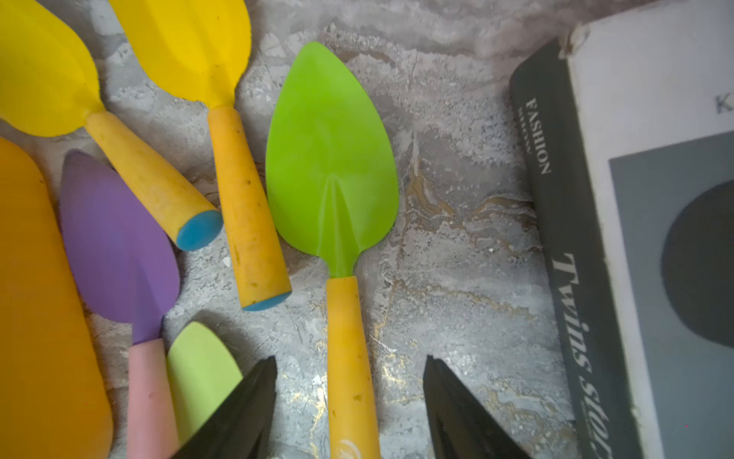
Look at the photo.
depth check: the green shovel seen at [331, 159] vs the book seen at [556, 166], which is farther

green shovel

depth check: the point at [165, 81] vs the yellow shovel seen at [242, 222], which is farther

point at [165, 81]

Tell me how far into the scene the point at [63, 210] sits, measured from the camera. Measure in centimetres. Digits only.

15.8

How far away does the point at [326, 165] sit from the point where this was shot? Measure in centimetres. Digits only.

13.9

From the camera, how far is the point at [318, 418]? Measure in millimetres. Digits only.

157

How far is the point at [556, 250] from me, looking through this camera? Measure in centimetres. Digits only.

11.5

